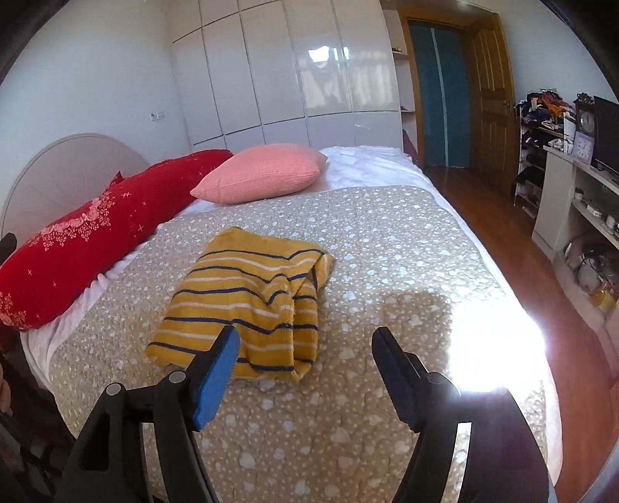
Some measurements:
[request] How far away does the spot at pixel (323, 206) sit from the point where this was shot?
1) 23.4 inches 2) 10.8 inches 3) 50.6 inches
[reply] 1
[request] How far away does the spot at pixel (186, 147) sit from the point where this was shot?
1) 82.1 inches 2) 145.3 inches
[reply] 1
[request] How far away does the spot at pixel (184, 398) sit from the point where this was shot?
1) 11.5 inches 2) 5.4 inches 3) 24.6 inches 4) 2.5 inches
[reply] 4
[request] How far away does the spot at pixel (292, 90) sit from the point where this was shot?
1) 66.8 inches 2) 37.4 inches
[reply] 1
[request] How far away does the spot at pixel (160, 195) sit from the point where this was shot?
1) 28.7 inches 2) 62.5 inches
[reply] 1
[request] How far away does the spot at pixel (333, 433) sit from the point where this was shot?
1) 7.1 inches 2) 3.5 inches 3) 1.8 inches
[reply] 1
